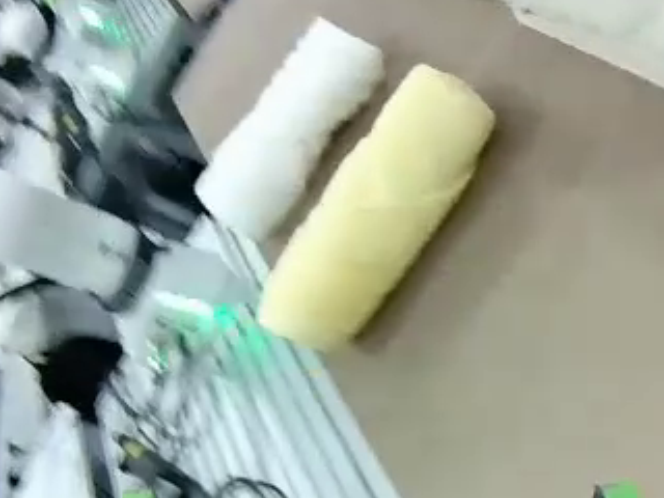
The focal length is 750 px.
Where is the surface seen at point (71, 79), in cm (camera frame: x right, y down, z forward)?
(-71.7, -47.2, 196.3)

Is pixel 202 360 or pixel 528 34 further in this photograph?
pixel 202 360

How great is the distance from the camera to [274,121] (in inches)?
26.63

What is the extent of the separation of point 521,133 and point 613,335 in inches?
7.23

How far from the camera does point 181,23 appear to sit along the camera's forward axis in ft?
6.235

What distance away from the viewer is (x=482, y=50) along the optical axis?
0.603m

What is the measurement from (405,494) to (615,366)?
0.171 meters

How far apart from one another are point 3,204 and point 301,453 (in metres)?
0.468

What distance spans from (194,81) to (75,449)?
676mm

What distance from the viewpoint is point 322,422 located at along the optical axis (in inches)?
31.72

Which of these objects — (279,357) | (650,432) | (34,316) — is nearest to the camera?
(650,432)

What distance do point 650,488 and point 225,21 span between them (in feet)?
3.121

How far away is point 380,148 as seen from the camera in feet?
1.734

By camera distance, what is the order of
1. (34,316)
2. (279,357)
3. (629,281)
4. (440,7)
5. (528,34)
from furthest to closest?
(34,316) > (279,357) > (440,7) > (528,34) > (629,281)

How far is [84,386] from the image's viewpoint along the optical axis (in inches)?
70.05

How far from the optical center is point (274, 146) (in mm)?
677

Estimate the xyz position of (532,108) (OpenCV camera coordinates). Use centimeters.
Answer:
(14.4, -10.4, 53.0)

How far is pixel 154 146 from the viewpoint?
6.742ft

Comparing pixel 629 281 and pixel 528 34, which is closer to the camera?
pixel 629 281

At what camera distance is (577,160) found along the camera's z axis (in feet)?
1.563

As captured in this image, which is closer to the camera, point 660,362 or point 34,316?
point 660,362

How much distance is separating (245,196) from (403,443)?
11.46 inches

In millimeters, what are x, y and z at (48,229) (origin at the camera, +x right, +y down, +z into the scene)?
(-361, -30, 917)
